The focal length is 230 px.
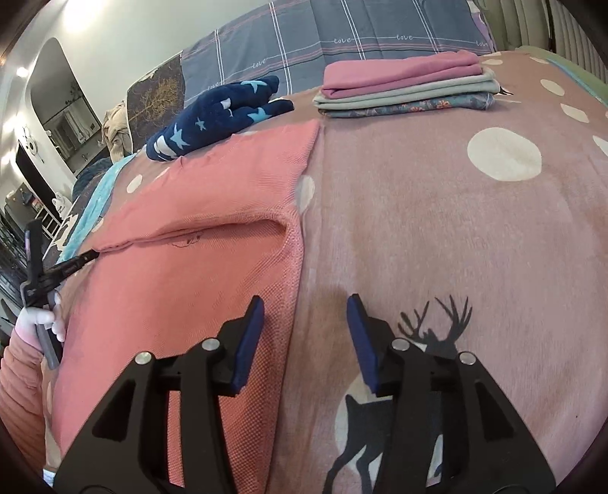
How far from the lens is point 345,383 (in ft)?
0.31

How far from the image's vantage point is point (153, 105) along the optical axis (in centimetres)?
92.9

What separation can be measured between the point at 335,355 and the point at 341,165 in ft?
0.50

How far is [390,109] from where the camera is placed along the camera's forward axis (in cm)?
21.9

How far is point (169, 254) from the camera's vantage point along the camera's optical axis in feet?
0.67

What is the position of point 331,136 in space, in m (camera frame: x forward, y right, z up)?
(0.236, 0.028, 0.113)

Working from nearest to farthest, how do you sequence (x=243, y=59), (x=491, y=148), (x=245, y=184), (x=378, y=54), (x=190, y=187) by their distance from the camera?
(x=491, y=148), (x=245, y=184), (x=190, y=187), (x=378, y=54), (x=243, y=59)

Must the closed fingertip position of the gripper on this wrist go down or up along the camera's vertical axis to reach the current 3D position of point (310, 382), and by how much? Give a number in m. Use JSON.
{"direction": "down", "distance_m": 0.034}

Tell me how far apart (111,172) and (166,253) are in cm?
81.8

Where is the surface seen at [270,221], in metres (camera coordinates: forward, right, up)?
(0.176, -0.026, 0.015)

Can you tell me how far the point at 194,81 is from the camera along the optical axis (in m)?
0.86

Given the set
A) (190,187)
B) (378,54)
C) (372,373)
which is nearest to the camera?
(372,373)

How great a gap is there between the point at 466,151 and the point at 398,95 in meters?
0.11

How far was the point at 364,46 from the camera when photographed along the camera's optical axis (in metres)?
0.64

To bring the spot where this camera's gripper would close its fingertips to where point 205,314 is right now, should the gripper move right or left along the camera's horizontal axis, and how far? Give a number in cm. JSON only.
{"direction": "left", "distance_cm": 6.8}

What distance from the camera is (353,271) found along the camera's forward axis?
131 millimetres

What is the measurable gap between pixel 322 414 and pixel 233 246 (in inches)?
5.23

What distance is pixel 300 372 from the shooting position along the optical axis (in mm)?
106

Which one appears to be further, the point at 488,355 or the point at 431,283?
the point at 431,283

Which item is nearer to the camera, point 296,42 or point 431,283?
point 431,283

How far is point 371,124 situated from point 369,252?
0.16 m

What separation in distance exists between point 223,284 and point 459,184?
17.7 centimetres

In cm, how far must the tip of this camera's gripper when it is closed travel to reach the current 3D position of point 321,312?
1.0

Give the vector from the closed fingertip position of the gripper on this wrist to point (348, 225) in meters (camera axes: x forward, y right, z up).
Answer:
(0.023, 0.027, 0.047)

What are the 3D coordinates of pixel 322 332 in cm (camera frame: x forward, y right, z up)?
(11.6, 0.9, -4.8)

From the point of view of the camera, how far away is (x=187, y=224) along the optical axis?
207 millimetres

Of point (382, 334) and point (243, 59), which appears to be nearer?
point (382, 334)
